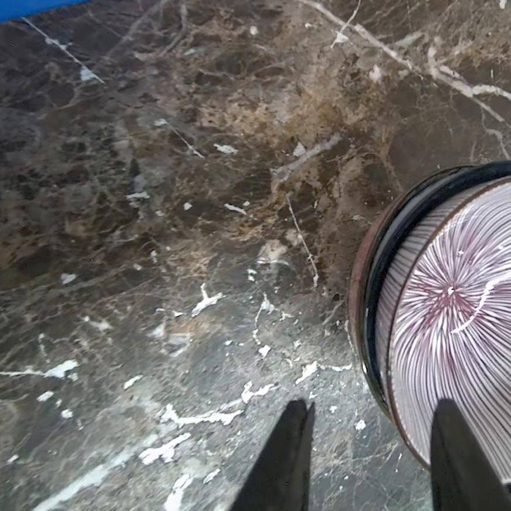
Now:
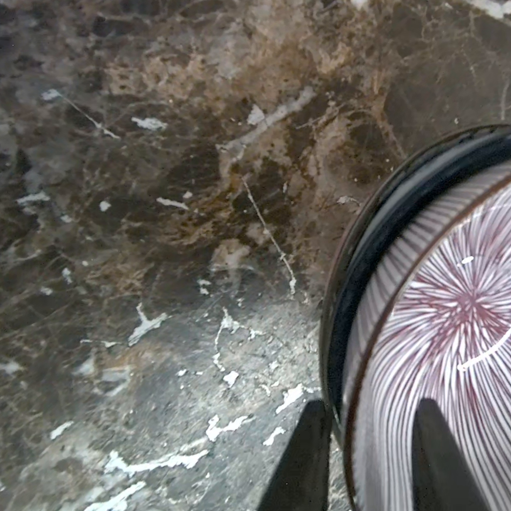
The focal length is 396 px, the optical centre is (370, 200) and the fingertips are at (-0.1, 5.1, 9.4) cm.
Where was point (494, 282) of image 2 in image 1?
[468, 277]
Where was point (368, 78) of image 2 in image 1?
[378, 130]
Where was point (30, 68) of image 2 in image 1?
[149, 102]
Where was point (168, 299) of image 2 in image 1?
[224, 282]
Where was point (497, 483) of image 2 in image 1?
[472, 423]
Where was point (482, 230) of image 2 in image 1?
[461, 237]
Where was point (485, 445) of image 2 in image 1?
[461, 396]
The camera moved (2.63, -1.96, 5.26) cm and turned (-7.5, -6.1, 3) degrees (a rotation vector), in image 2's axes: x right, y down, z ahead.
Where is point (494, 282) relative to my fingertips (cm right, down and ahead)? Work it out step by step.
Same point in image 1: (468, 277)
Lens distortion: small
Corrected for the turn = (468, 277) rotated by (7.5, 6.1, -3) degrees = (515, 219)
Disparity in y = 219 − 282 = -63 px
Pixels from centre = 219 − 200 = 19 px
Depth = (focal length × move down − pixels from centre × move ahead) / disparity = (396 × (-1.96) − 19 × 5.26) / (-63) = (-776.16 − 99.94) / (-63) = -876.1 / (-63) = 13.9 cm
Right of the camera ≈ 4.4 cm
Down from the camera ≈ 2.7 cm
From the fingertips = (right, down, depth) − fingertips = (4.4, 2.7, 13.9) − (-0.1, 5.1, 9.4) = (4.5, -2.4, 4.5) cm
Between the fingers? no
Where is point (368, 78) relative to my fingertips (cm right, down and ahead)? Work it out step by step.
Same point in image 1: (378, 130)
Lens distortion: small
Corrected for the turn = (378, 130) rotated by (7.5, 6.1, -3) degrees = (416, 73)
Disparity in x = 416 − 368 = 48 px
Pixels from centre = 416 − 370 = 46 px
Depth = (focal length × move right − pixels from centre × move ahead) / disparity = (396 × 2.63 − 46 × 5.26) / 48 = (1041.48 − 241.96) / 48 = 799.52 / 48 = 16.7 cm
Right of the camera ≈ -0.1 cm
Down from the camera ≈ -4.8 cm
From the fingertips = (right, down, depth) − fingertips = (-0.1, -4.8, 16.7) − (-0.1, 5.1, 9.4) = (0.0, -9.9, 7.3) cm
Between the fingers? no
